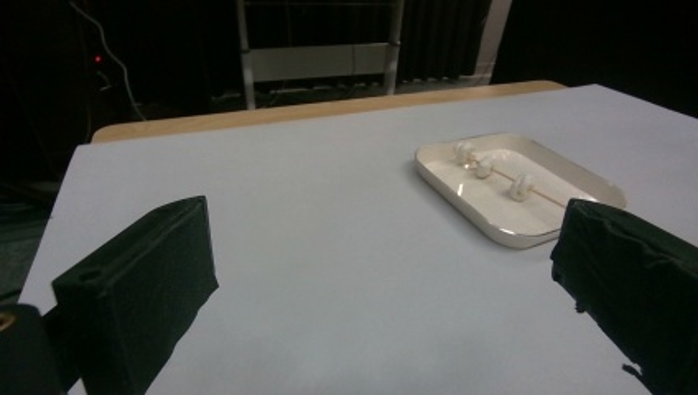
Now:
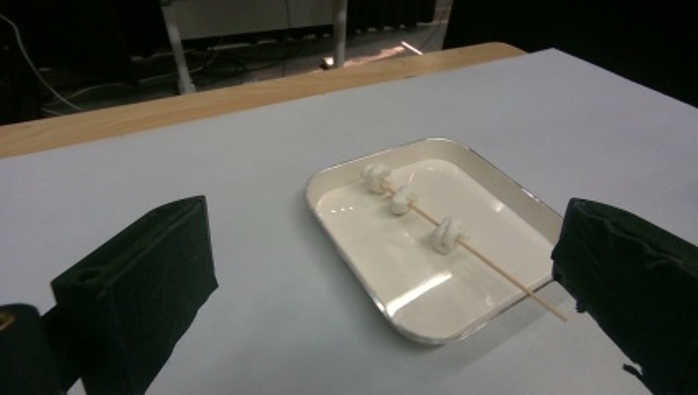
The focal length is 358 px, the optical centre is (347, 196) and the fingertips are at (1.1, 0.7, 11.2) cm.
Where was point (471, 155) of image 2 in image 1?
[535, 146]
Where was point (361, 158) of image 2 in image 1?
[450, 142]
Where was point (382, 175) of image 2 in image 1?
[469, 150]
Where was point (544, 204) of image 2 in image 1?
[596, 176]
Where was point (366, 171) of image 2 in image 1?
[458, 148]
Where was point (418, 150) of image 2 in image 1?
[493, 139]
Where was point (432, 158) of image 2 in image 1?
[503, 147]
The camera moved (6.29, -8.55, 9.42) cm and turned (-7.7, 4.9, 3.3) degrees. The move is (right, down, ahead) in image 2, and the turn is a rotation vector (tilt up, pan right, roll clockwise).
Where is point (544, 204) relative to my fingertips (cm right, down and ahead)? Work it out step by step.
In image 1: (596, 176)
Lens distortion: small
Corrected for the turn = (596, 176) rotated by (7.7, -4.9, -3.3) degrees = (554, 116)
Shift in y = 116 − 204 = -88 px
Pixels from centre = 116 − 196 = -80 px
Depth = (focal length × move down − pixels from centre × move ahead) ÷ shift = (358 × (-8.55) − (-80) × 9.42) ÷ (-88) = (-3060.9 − (-753.6)) ÷ (-88) = -2307.3 ÷ (-88) = 26.2 cm
Right of the camera = (x − centre x) × depth ÷ focal length = (544 − 347) × 26.2 ÷ 358 = 14.4 cm
Down from the camera = (y − centre y) × depth ÷ focal length = (204 − 196) × 26.2 ÷ 358 = 0.6 cm
From the fingertips = (right, down, depth) − fingertips = (14.4, 0.6, 26.2) − (1.1, 0.7, 11.2) = (13.3, -0.1, 15.0) cm
Between the fingers? no
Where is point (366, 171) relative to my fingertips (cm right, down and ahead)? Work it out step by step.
In image 1: (458, 148)
Lens distortion: small
Corrected for the turn = (458, 148) rotated by (7.7, -4.9, -3.3) degrees = (424, 94)
Shift in y = 94 − 171 = -77 px
Pixels from centre = 94 − 196 = -102 px
Depth = (focal length × move down − pixels from centre × move ahead) ÷ shift = (358 × (-8.55) − (-102) × 9.42) ÷ (-77) = (-3060.9 − (-960.84)) ÷ (-77) = -2100.06 ÷ (-77) = 27.3 cm
Right of the camera = (x − centre x) × depth ÷ focal length = (366 − 347) × 27.3 ÷ 358 = 1.4 cm
Down from the camera = (y − centre y) × depth ÷ focal length = (171 − 196) × 27.3 ÷ 358 = -1.9 cm
From the fingertips = (right, down, depth) − fingertips = (1.4, -1.9, 27.3) − (1.1, 0.7, 11.2) = (0.3, -2.6, 16.1) cm
Between the fingers? no
